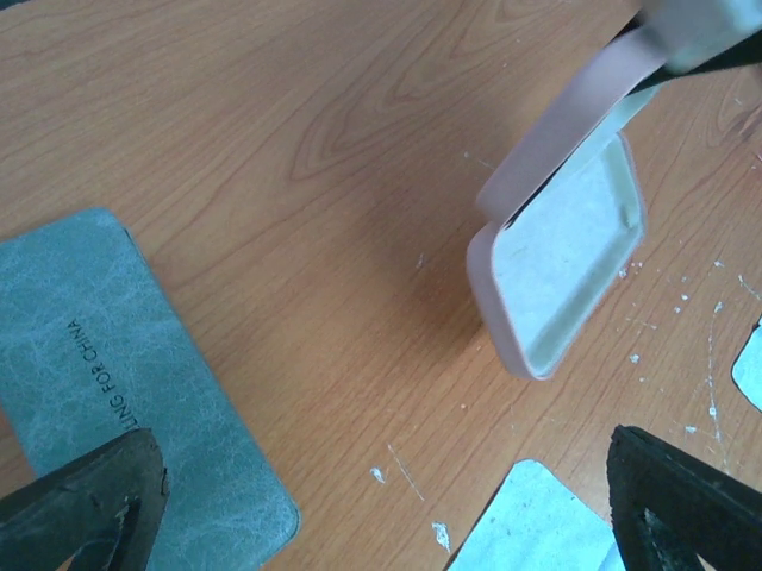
**Question:** Exercise: find the lateral displacement from the fingertips to the light-blue cloth near (536, 526). In m, please. Return JSON. Positive means right.
**Answer:** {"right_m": 0.072}

**Question:** Exercise: find the lateral displacement from the fingertips to the grey case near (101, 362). In m, please. Return JSON. Positive means right.
**Answer:** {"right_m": -0.106}

**Question:** Along the approach direction, how far must the gripper still advance to reach the light-blue cloth near (536, 526) in m? Return JSON.
**Answer:** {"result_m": 0.078}

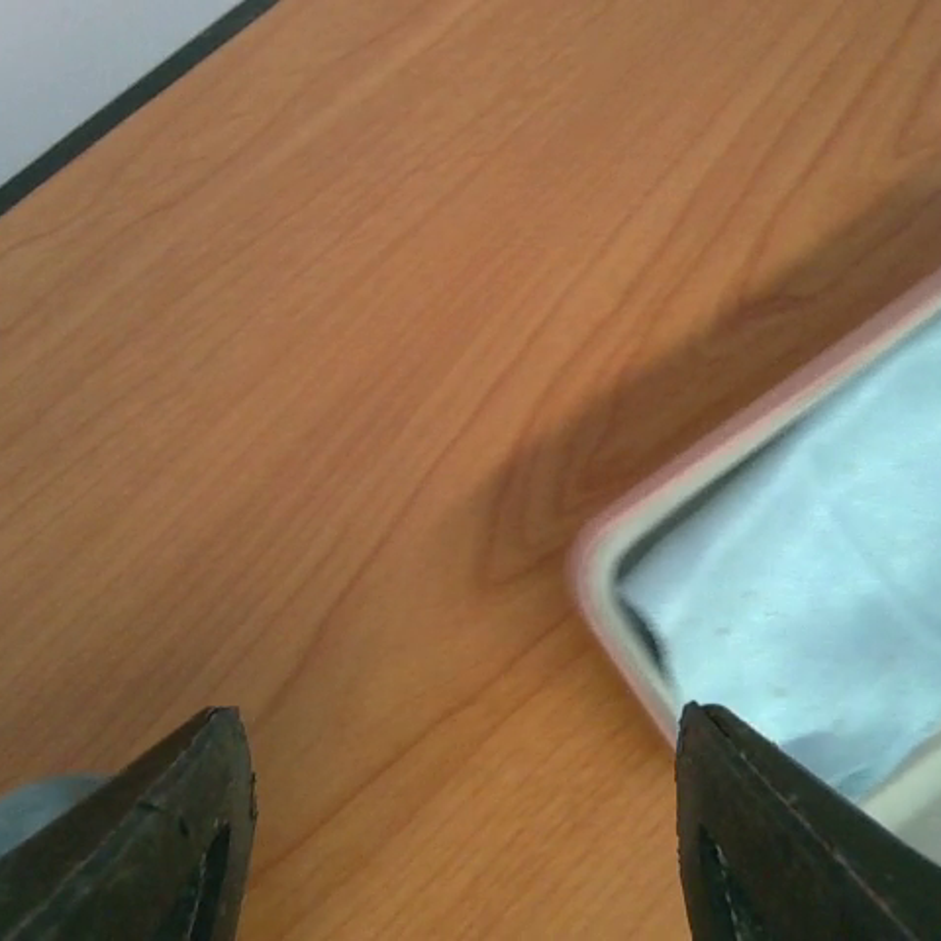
**Question:** Exercise: find the lateral displacement from the fingertips to the pink case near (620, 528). In m, please. Return JSON. Count right as positive.
**Answer:** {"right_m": 0.031}

**Question:** Exercise: find the lateral displacement from the fingertips to the light-blue cloth near (891, 553). In m, please. Return JSON. Count right as positive.
**Answer:** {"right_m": 0.090}

**Question:** Along the approach direction, how far must the gripper still advance to reach the pink case in m? Return JSON.
**Answer:** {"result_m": 0.058}

